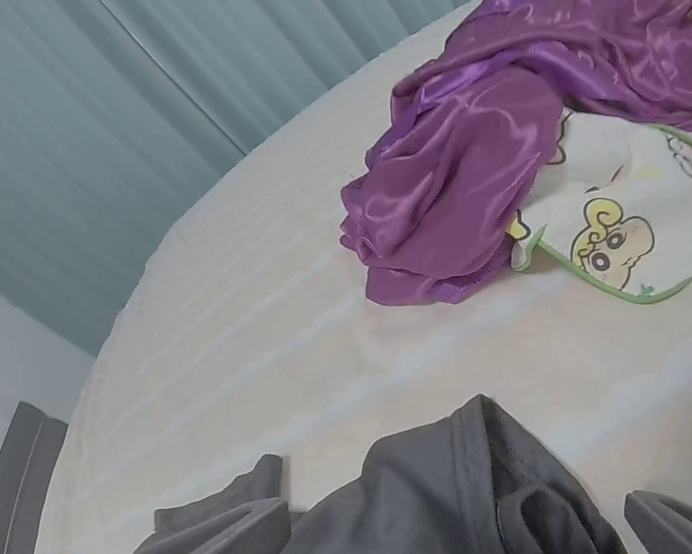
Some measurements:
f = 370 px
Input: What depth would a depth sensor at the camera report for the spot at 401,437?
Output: Approx. 149mm.
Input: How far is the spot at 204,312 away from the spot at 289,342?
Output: Approx. 230mm.
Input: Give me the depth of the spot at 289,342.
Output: Approx. 290mm.
